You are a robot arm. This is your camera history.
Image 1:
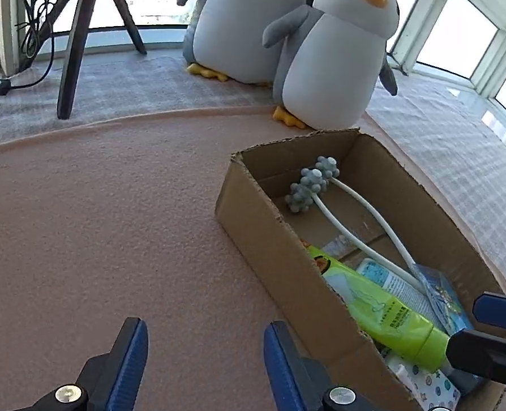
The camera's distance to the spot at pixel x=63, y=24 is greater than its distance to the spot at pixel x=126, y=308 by 19.2 cm.
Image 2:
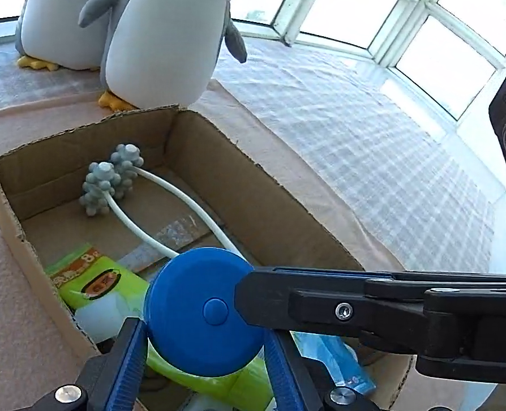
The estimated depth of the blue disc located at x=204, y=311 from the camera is 11.5 cm.
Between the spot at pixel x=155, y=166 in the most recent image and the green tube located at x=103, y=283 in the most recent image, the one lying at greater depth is the spot at pixel x=155, y=166 in the most recent image.
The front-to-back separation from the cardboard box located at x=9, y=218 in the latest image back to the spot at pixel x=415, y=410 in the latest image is 10.6 cm.
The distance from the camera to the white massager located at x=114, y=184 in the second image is 21.9 cm.
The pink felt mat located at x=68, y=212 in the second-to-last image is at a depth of 24.2 cm.
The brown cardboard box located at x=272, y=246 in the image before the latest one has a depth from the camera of 22.8 cm.
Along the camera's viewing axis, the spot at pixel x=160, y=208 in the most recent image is 27.0 cm out.
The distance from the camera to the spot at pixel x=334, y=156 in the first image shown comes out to 34.2 cm.
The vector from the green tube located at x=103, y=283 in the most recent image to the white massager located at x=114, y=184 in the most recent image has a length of 6.9 cm.
